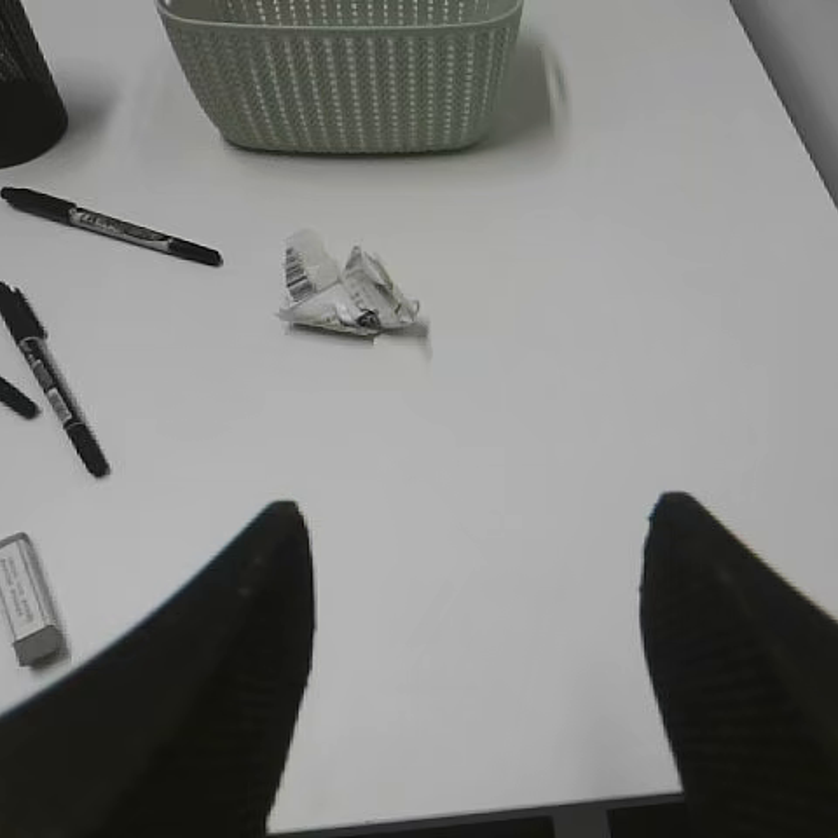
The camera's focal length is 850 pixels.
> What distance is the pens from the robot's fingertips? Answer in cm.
The pens is located 42.0 cm from the end effector's fingertips.
